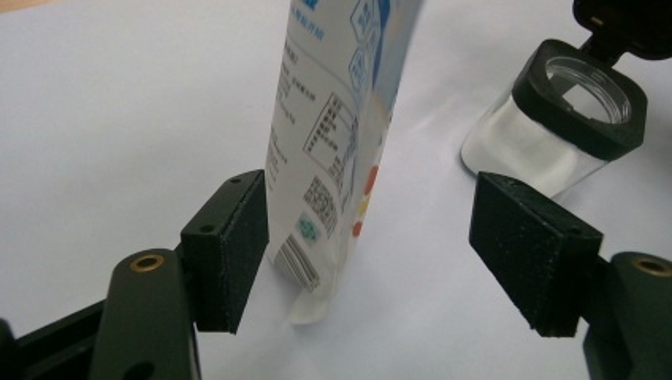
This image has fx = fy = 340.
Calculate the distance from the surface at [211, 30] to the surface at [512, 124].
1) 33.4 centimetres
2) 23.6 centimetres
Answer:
2
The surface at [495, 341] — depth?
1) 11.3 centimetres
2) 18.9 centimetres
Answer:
2
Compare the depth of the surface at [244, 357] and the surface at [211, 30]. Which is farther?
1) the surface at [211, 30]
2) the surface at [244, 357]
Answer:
1
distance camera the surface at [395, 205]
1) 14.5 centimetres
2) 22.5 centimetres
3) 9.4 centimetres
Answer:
2
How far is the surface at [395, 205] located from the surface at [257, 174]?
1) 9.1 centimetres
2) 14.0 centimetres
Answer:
2
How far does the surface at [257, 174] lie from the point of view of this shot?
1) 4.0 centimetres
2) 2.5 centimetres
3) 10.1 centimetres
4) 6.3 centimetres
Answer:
3
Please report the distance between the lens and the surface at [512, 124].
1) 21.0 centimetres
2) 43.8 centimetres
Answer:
1
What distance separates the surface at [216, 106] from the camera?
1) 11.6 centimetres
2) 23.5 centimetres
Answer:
2
